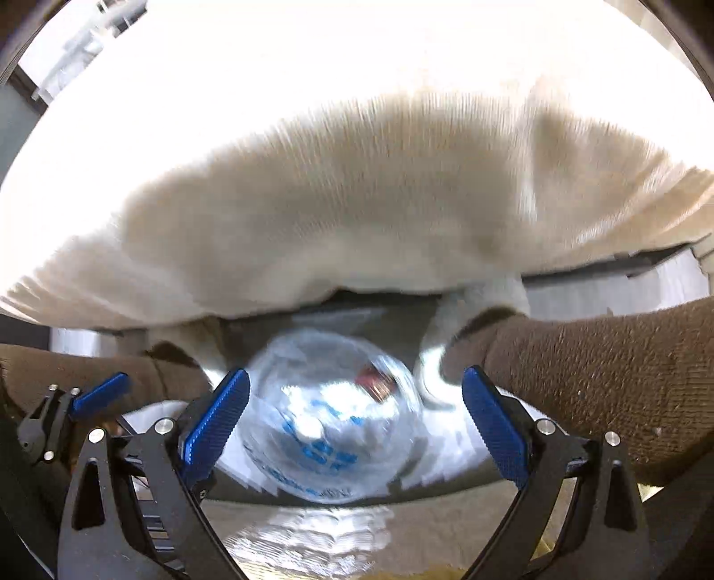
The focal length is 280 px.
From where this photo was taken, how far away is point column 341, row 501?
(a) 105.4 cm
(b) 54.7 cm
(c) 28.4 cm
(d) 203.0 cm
(c) 28.4 cm
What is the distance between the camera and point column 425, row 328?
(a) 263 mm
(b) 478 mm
(b) 478 mm
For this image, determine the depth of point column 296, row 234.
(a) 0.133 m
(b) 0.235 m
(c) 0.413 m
(a) 0.133 m
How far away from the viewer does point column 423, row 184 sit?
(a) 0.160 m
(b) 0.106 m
(b) 0.106 m
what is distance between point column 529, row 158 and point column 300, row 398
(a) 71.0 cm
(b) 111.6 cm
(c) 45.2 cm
(c) 45.2 cm
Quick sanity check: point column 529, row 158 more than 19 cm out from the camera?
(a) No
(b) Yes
(a) No
